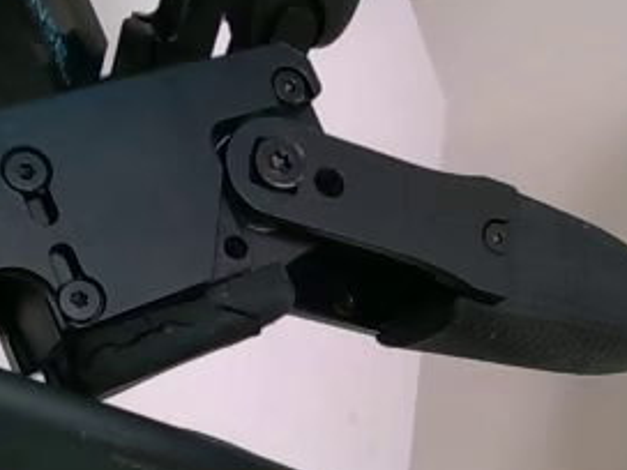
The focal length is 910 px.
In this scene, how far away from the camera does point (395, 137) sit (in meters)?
0.89

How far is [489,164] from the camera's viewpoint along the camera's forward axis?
3.976 ft

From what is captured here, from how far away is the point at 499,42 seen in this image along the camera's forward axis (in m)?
1.34

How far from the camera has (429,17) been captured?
143.2 cm

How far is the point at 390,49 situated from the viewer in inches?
35.86

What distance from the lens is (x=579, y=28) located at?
129.6 cm

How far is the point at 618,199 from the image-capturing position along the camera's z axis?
1.11m

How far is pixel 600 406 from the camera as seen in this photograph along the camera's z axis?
95.8 cm

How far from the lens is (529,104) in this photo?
1.25 metres
